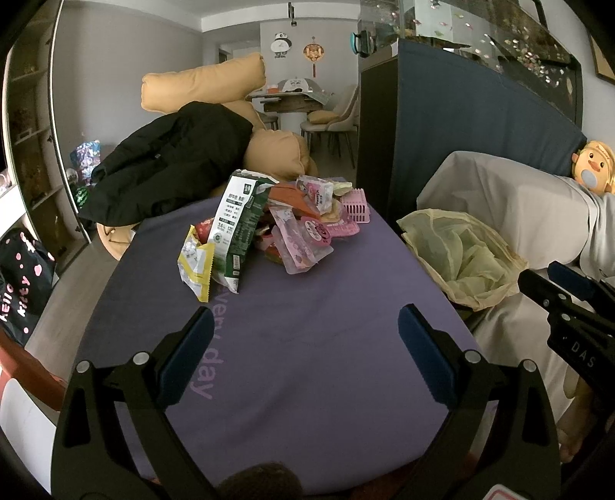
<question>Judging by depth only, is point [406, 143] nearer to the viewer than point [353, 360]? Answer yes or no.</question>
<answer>no</answer>
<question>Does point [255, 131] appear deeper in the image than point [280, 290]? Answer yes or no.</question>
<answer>yes</answer>
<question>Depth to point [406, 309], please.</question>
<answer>I'd estimate 9.8 cm.</answer>
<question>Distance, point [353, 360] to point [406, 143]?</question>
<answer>It comes to 50.4 cm.</answer>
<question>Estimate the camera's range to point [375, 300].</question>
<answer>Approximately 27.1 cm.</answer>
